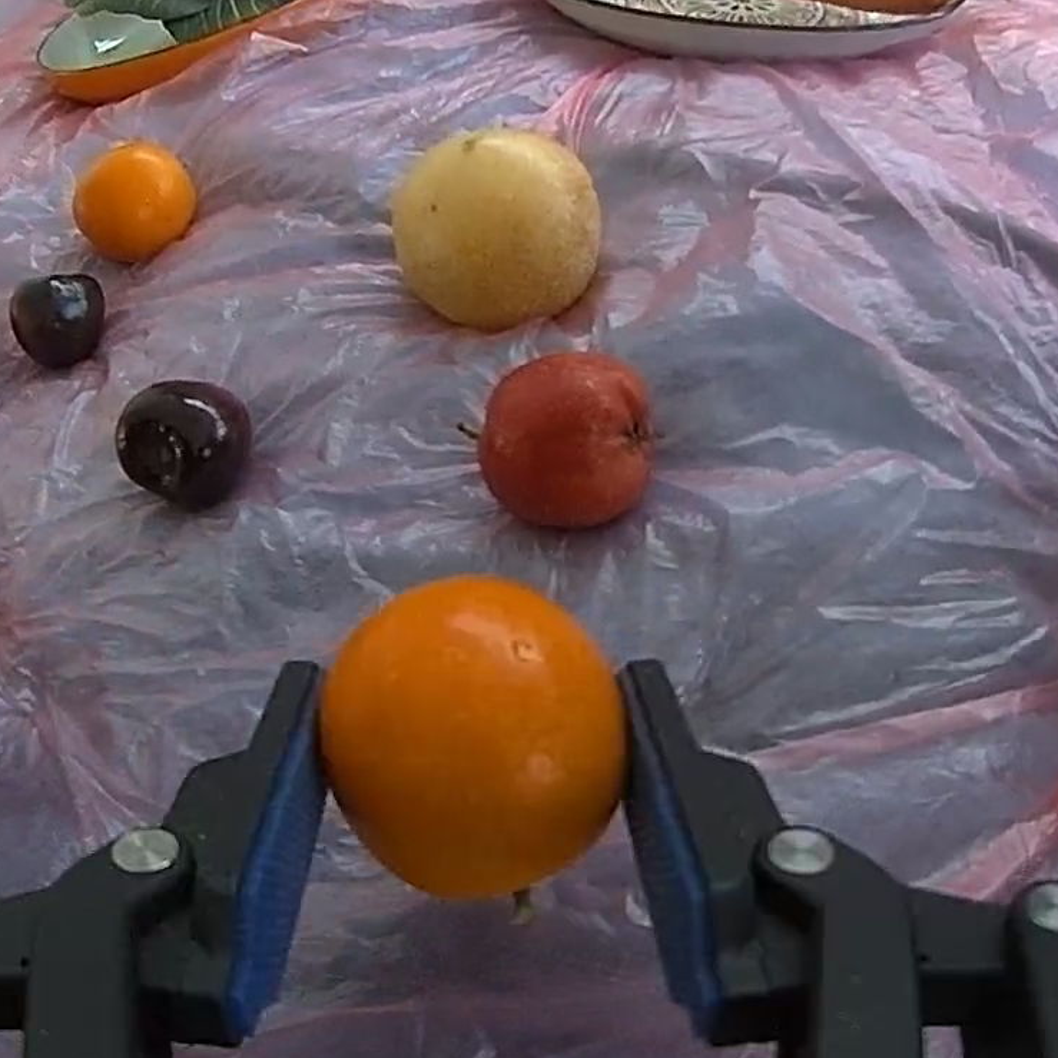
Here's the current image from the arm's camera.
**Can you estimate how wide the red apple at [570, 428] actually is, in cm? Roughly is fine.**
It measures about 3 centimetres.

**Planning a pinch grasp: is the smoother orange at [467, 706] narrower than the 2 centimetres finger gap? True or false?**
false

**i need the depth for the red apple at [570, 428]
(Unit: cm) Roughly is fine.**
I'd estimate 16 centimetres.

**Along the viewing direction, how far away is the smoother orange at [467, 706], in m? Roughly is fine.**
It's roughly 0.10 metres from the lens.

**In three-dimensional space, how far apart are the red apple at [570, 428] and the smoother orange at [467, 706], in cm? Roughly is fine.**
That's roughly 7 centimetres.

